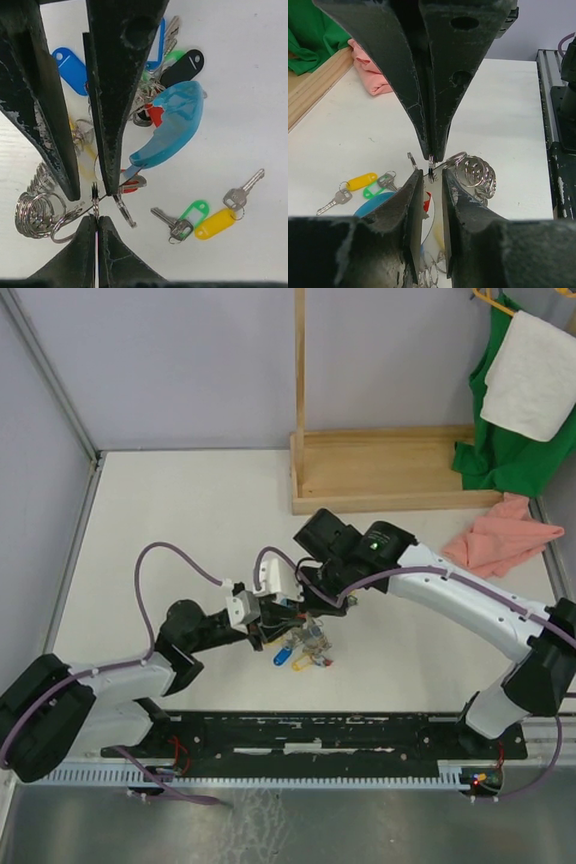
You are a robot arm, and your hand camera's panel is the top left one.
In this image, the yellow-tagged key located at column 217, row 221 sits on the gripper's right.
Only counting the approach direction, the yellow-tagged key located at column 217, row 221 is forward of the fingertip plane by eleven centimetres.
